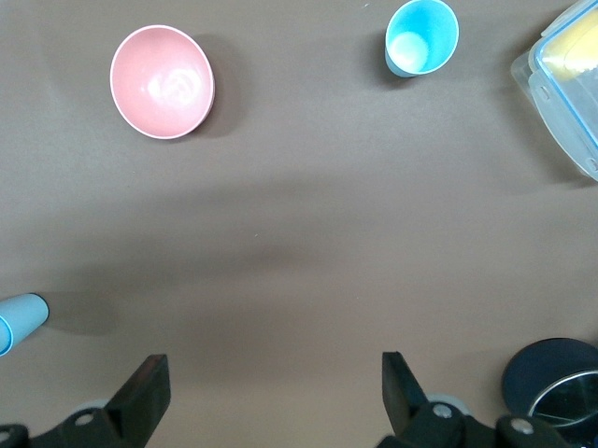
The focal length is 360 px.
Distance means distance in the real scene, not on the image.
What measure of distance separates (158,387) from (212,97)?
39.0 cm

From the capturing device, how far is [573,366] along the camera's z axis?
18.30 inches

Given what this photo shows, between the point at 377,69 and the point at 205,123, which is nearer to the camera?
the point at 377,69

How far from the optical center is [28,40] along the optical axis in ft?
1.656

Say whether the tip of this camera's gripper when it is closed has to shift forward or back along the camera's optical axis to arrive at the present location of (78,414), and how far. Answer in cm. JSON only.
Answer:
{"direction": "back", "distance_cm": 6.1}

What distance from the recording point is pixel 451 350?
0.548 metres

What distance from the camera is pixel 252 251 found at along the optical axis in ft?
1.779

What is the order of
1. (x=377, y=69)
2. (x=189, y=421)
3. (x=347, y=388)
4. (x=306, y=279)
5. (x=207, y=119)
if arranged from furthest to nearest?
(x=189, y=421), (x=347, y=388), (x=306, y=279), (x=207, y=119), (x=377, y=69)

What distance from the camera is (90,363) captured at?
61.7 centimetres

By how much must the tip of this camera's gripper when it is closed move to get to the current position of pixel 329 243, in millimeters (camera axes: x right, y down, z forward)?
(52, -34, 364)

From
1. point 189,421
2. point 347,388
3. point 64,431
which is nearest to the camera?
point 64,431

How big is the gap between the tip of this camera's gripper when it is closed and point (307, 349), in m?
0.429

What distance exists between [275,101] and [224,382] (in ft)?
1.486

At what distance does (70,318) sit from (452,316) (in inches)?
24.23

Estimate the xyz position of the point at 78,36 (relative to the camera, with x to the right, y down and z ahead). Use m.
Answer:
(-0.309, -0.262, 0.497)

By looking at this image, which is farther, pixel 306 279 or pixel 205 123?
pixel 306 279

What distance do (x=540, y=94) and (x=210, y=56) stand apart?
0.413m

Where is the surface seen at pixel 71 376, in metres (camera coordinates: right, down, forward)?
(-0.402, 0.265, 0.627)

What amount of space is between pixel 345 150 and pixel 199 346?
388 millimetres

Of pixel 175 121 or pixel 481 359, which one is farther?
pixel 481 359

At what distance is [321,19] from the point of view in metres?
0.463

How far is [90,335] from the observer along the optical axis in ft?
1.982

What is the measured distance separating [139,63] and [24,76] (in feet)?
0.638

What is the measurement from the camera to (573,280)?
506 millimetres

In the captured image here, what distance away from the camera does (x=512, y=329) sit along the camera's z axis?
0.531 m

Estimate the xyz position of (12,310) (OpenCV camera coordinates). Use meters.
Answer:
(-0.433, 0.128, 0.537)

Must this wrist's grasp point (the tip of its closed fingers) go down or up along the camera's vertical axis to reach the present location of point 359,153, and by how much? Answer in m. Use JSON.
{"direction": "up", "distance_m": 0.158}
